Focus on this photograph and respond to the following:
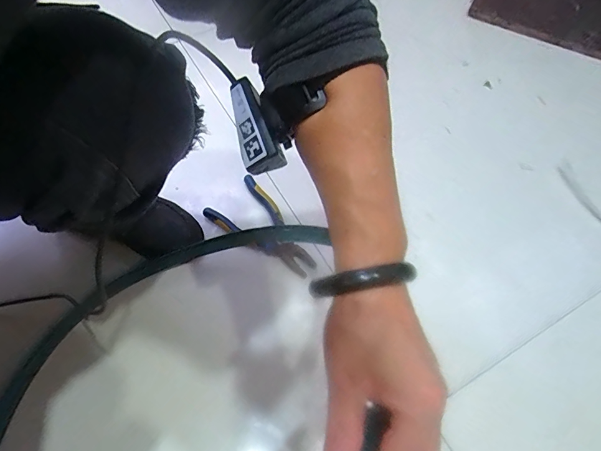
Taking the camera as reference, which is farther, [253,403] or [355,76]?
[253,403]

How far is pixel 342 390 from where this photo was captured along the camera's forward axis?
0.224 m

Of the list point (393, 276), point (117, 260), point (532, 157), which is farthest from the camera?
point (532, 157)

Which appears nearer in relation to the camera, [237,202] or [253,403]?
[253,403]

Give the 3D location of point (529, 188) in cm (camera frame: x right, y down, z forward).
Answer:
(39.4, -6.4, 70.1)

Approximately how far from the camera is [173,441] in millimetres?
478

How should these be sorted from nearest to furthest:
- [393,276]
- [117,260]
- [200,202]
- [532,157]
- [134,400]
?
[393,276] < [134,400] < [117,260] < [200,202] < [532,157]

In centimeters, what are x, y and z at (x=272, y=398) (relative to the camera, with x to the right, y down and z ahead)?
(-3.8, 22.9, 50.8)

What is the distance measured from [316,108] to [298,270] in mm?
367

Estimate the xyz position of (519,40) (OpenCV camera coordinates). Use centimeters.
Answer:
(45.4, -38.6, 84.5)

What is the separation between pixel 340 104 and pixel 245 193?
1.376 ft

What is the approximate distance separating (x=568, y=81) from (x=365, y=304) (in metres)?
0.799

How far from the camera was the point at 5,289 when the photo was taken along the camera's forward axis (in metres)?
0.542

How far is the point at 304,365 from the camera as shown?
522 millimetres

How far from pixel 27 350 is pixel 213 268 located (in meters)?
0.274

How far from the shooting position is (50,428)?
1.509ft

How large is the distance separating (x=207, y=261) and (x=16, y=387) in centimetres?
29.3

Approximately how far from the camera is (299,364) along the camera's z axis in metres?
0.524

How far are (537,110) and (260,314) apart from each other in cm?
65.8

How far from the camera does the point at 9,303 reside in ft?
1.734

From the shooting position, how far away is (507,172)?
2.369ft

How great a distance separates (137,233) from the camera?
0.575m
